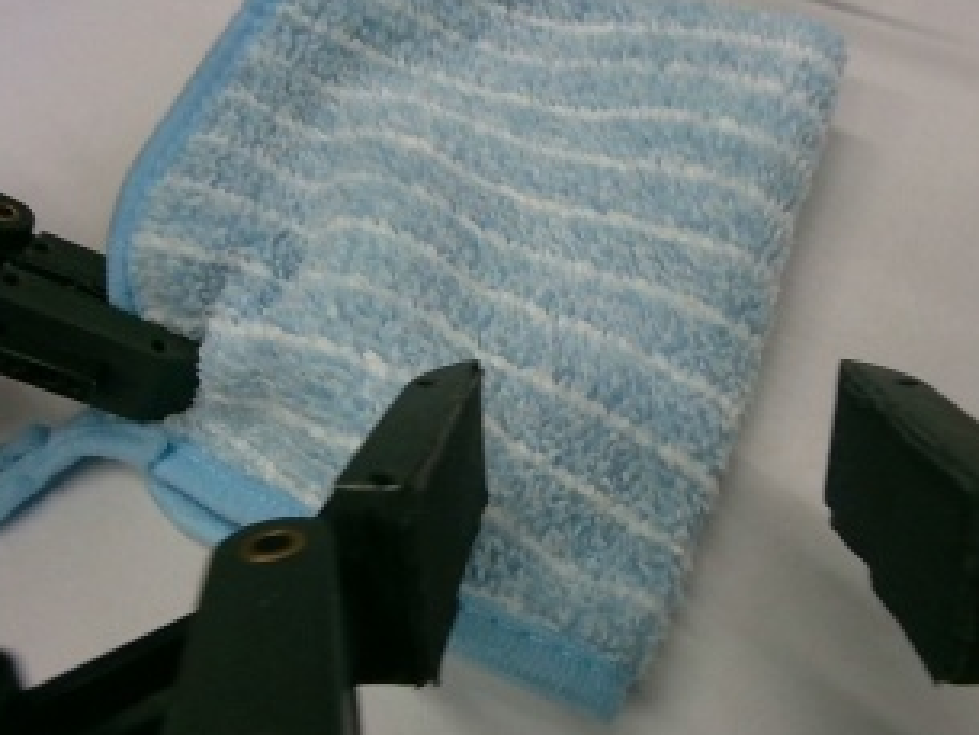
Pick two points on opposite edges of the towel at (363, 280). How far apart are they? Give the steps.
True size ≈ 14.2 cm
Edge pixels: (112, 216), (753, 381)
Size in pixels = sqrt((753 - 112)^2 + (381 - 216)^2) = 662 px
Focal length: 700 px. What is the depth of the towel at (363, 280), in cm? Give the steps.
Distance = focal length * true size / size in pixels = 700 * 14.2 / 662 = 15.0 cm
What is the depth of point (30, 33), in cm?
28.2
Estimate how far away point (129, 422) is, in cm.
15.5
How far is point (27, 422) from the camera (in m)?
0.17
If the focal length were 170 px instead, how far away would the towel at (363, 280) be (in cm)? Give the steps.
Distance = focal length * true size / size in pixels = 170 * 14.2 / 662 = 3.6 cm
